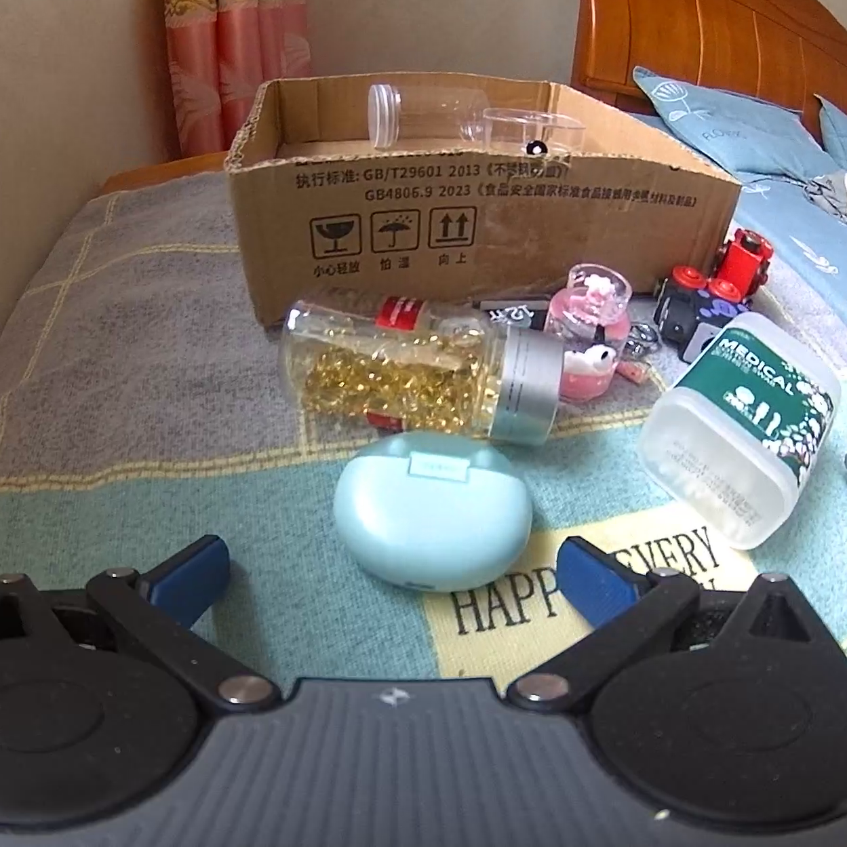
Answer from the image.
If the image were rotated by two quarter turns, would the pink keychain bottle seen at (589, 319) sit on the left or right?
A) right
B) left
B)
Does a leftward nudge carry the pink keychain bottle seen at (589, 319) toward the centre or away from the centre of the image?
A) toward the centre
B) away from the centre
A)
